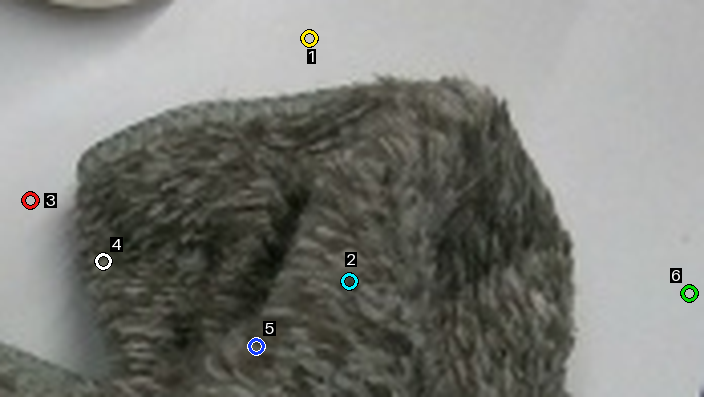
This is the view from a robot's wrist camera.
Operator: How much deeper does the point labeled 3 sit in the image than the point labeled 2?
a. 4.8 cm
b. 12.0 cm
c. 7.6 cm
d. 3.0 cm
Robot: c
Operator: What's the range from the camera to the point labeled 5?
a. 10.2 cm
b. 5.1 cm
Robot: a
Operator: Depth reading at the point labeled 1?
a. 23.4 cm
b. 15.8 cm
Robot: a
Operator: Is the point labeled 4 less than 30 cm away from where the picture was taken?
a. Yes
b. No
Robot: a
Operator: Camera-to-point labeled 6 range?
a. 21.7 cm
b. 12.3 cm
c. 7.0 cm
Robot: a
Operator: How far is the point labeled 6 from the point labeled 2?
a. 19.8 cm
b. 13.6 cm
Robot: b
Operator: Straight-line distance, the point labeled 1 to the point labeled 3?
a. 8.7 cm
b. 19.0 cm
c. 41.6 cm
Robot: a
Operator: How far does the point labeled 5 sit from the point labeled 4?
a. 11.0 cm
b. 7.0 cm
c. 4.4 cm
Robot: b
